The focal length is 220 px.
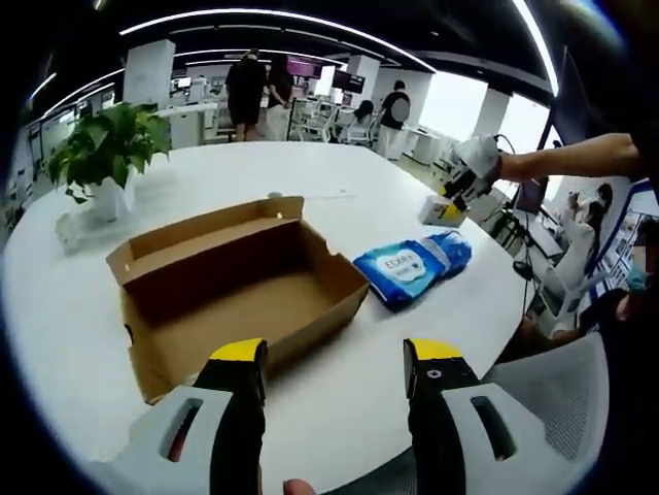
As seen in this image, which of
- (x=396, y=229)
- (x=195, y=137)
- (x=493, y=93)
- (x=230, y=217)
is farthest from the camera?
(x=493, y=93)

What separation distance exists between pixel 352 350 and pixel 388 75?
730.4 cm

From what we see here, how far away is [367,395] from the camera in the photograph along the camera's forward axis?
0.230m

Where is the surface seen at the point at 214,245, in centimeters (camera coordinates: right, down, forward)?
(-16.0, 0.0, 25.2)

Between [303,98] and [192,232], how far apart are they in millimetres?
3441

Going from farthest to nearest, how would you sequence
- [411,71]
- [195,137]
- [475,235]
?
[411,71] > [195,137] > [475,235]

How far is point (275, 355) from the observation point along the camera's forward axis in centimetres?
20.5

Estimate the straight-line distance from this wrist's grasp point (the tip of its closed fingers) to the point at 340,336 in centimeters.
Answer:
18.7

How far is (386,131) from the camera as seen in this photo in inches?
131.77

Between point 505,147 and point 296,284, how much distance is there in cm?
516.6

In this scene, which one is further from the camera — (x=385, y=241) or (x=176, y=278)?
(x=385, y=241)

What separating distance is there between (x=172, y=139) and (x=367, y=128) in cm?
293.2

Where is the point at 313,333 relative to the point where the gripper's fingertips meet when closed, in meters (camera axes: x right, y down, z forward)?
(-0.026, 0.053, 0.119)

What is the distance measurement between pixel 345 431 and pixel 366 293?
0.184 metres

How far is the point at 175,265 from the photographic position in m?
0.217

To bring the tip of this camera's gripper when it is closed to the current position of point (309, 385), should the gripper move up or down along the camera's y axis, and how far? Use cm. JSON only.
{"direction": "down", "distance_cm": 12.2}

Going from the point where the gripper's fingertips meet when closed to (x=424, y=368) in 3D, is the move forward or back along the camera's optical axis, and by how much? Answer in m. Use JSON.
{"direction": "back", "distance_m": 0.048}

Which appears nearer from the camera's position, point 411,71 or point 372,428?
point 372,428

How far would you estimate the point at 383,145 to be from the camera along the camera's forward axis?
351.7cm

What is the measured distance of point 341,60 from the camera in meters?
5.058

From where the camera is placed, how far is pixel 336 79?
2923 mm

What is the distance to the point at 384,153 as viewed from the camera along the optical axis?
3.605 metres

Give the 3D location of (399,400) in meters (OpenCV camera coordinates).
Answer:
(0.081, 0.205, 0.227)

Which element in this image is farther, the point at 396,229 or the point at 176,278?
the point at 396,229

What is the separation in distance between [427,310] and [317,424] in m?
0.268

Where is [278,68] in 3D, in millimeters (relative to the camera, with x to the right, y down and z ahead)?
(-702, -2105, 1878)

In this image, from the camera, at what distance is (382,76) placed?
519.9 centimetres
